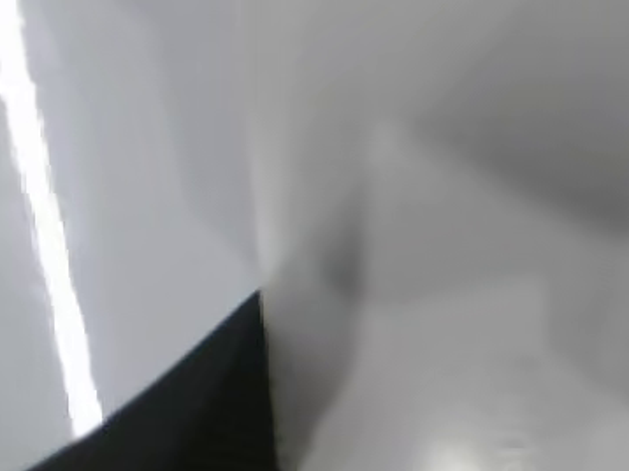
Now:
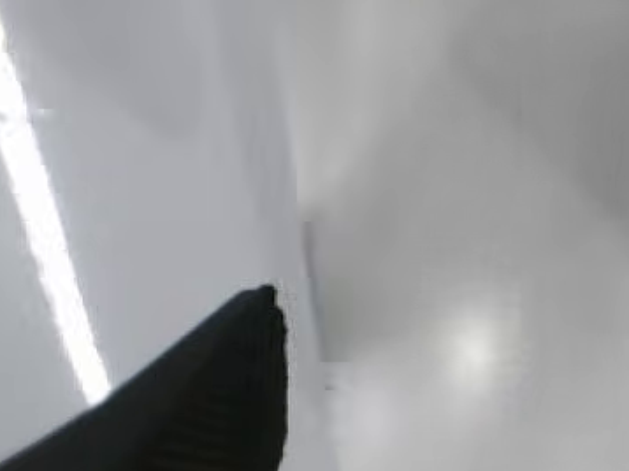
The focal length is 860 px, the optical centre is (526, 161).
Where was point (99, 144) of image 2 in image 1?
[164, 101]
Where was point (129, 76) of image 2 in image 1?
[199, 37]
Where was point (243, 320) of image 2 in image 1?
on the gripper
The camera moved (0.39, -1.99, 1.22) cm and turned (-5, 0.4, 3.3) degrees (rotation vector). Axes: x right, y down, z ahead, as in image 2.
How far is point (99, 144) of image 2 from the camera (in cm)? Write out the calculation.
Same point in image 1: (164, 101)
Lens distortion: small
Corrected for the turn = (164, 101) rotated by (5, -0.4, -3.3) degrees = (149, 46)
Disparity in y = 46 - 144 = -98 px
Pixels from centre = 46 - 161 = -115 px
Depth = (focal length * move down - pixels from centre * move ahead) / disparity = (860 * (-1.99) - (-115) * 1.22) / (-98) = (-1711.4 - (-140.3)) / (-98) = -1571.1 / (-98) = 16.0 cm
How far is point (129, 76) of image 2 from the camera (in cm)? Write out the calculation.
Same point in image 1: (199, 37)
Lens distortion: small
Corrected for the turn = (199, 37) rotated by (5, -0.4, -3.3) degrees = (178, -21)
Disparity in y = -21 - 76 = -97 px
Pixels from centre = -21 - 161 = -182 px
Depth = (focal length * move down - pixels from centre * move ahead) / disparity = (860 * (-1.99) - (-182) * 1.22) / (-97) = (-1711.4 - (-222.04)) / (-97) = -1489.36 / (-97) = 15.4 cm
